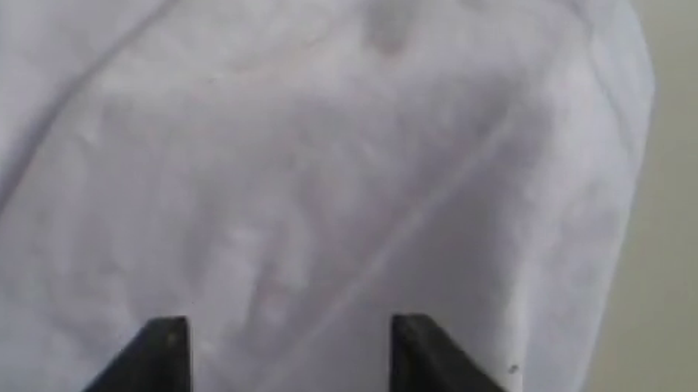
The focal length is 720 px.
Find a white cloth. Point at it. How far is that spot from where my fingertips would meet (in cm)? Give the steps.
Where the fingertips would meet: pixel (293, 370), depth ≈ 12.0 cm
White cloth: pixel (382, 120), depth ≈ 21.6 cm
Forward = object depth - fingertip depth = 21.6 - 12.0 = 9.6 cm
Right of the fingertips ≈ 2.8 cm
Down from the fingertips ≈ -4.9 cm
Total distance = √(forward² + right² + down²) = √(9.6² + 2.8² + (-4.9)²) = 11.1 cm
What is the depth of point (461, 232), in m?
0.225
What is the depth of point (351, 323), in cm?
21.3
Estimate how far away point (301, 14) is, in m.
0.216
